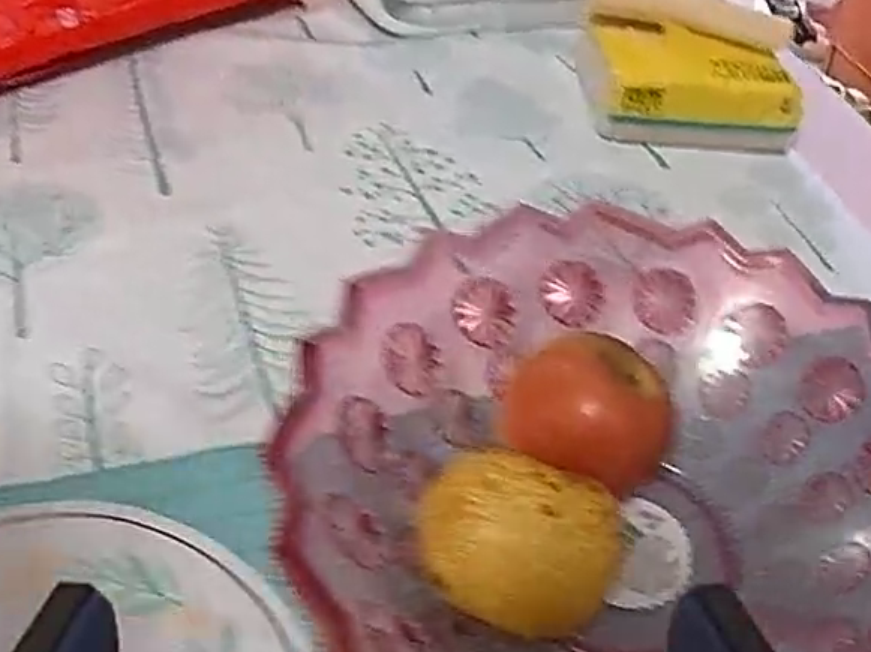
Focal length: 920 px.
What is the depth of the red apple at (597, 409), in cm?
35.6
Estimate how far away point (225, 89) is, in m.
0.59
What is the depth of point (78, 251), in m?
0.47
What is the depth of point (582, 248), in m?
0.40
